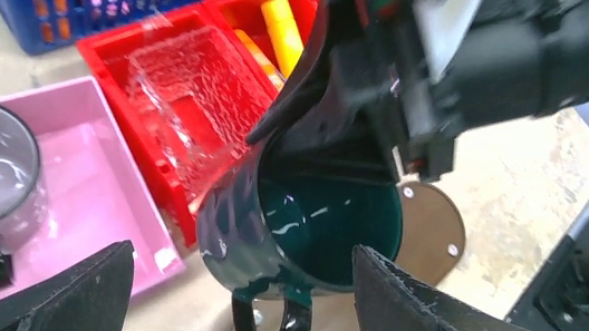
How far ahead of your fingertips is the pink box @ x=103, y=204, counting only the way the gripper faces, in cm? Tell me briefly.
=> 15.1 centimetres or so.
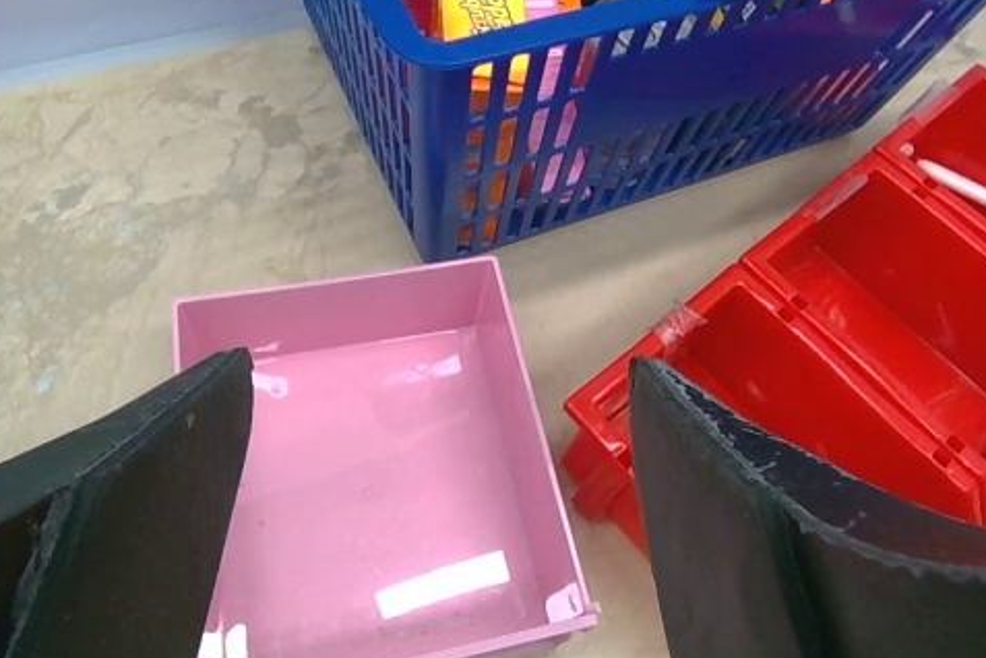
How far ahead of your fingertips is the pink box @ x=402, y=547, counting only the way the gripper faces, in cm? Tell me briefly.
=> 6.3 centimetres or so.
